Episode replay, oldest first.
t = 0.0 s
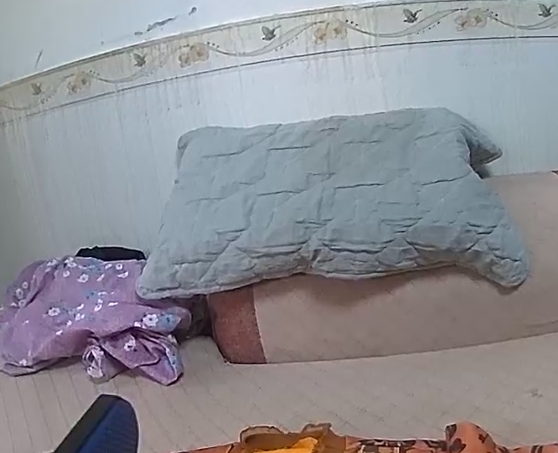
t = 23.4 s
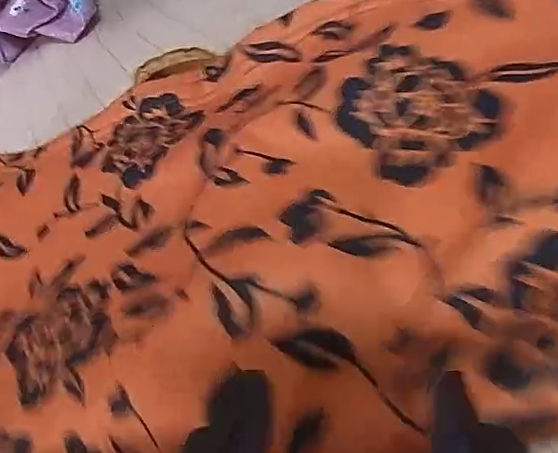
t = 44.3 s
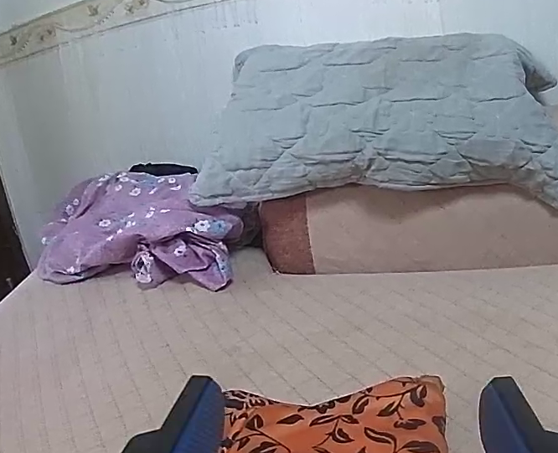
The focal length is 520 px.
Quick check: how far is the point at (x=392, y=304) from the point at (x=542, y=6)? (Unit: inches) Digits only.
28.2

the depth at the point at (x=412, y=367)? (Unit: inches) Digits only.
23.8

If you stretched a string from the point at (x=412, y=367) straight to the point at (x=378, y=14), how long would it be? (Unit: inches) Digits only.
29.7

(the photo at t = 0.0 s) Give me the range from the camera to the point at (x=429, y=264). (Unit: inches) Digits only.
31.4

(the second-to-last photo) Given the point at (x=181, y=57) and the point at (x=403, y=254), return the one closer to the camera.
point at (x=403, y=254)

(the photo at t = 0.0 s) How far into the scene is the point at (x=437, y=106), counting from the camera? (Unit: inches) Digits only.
40.8

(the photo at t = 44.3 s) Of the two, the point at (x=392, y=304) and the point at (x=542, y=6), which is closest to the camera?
point at (x=392, y=304)

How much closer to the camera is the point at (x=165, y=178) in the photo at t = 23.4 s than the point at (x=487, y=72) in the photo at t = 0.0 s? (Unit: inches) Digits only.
28.6

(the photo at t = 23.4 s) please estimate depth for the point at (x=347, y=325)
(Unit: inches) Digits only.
7.0

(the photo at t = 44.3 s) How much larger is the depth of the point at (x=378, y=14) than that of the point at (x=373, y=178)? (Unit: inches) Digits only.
8.5

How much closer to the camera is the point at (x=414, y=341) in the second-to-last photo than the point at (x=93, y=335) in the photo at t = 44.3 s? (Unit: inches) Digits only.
24.3

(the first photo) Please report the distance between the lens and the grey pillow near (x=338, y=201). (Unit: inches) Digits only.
32.5

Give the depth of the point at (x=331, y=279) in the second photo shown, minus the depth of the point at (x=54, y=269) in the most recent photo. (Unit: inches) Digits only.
-31.1

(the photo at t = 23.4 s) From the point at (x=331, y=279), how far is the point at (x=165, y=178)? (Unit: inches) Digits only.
4.9

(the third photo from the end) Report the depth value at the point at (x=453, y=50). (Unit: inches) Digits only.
39.2

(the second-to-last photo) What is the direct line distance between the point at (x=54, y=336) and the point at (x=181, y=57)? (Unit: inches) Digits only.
8.3

